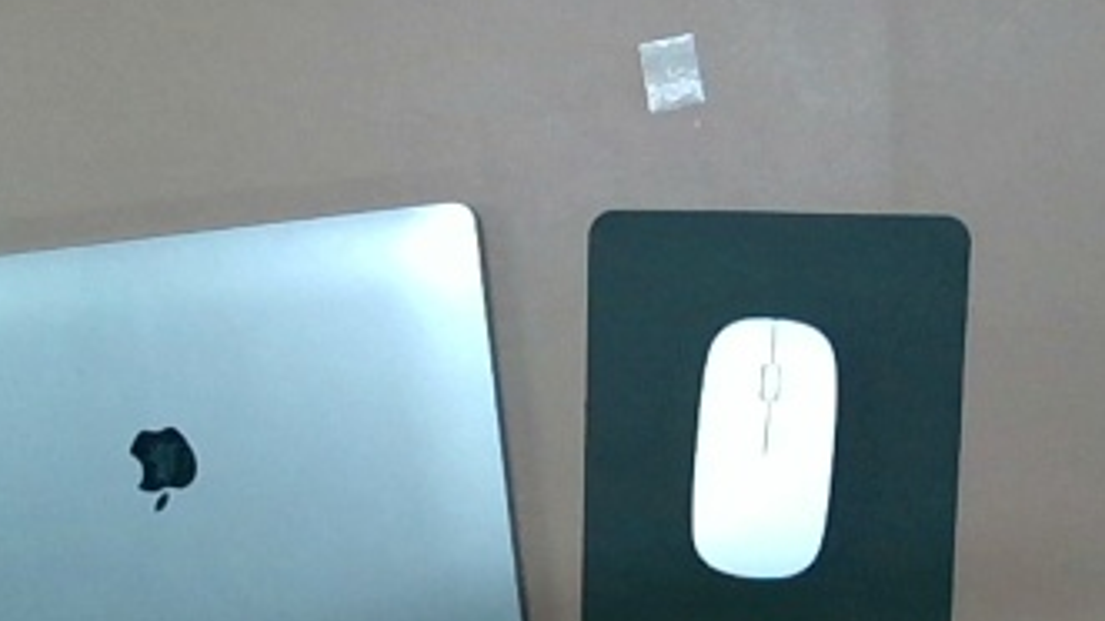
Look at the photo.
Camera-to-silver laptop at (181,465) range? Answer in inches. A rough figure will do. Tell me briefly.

The camera is 23 inches from the silver laptop at (181,465).

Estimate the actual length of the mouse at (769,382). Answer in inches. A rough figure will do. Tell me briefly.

Best guess, 4 inches.

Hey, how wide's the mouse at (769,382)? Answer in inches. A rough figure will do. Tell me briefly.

Approximately 2 inches.

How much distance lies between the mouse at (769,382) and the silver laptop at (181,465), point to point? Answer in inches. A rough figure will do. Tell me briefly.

Estimated: 10 inches.

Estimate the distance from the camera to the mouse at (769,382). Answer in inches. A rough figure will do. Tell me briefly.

It's about 22 inches away.

